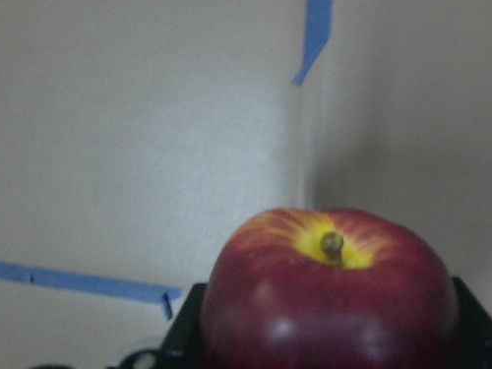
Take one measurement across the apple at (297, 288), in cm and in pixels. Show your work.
Real size ≈ 7.2 cm
Opposite edges: (207, 288), (454, 288)
Size in the image = 454 − 207 = 247 px
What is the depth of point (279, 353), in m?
0.113
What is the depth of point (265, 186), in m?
0.214
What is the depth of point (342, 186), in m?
0.207
